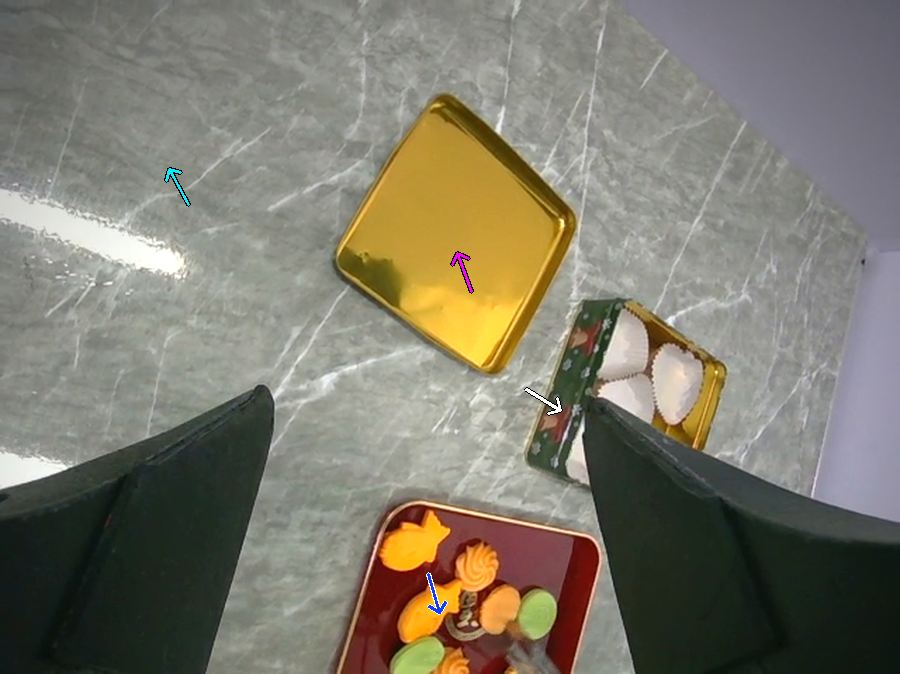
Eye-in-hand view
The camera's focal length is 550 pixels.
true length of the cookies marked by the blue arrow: 2.5 in
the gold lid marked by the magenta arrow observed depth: 18.1 in
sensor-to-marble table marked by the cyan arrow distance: 13.9 in
